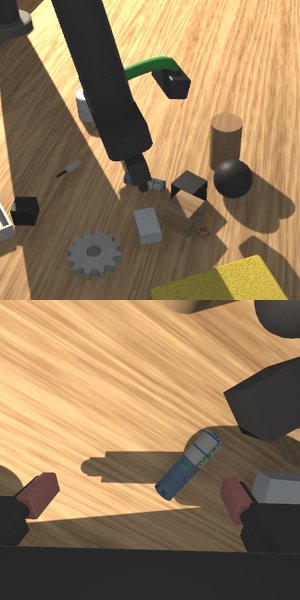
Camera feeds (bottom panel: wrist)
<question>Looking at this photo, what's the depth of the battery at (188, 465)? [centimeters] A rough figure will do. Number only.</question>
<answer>11</answer>
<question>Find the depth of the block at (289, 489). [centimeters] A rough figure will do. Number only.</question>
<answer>11</answer>
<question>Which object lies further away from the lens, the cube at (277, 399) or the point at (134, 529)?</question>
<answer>point at (134, 529)</answer>
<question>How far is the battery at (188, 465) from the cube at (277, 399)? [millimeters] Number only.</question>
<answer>56</answer>
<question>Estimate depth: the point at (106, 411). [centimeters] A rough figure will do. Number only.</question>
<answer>11</answer>
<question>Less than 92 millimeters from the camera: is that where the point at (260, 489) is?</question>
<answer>no</answer>
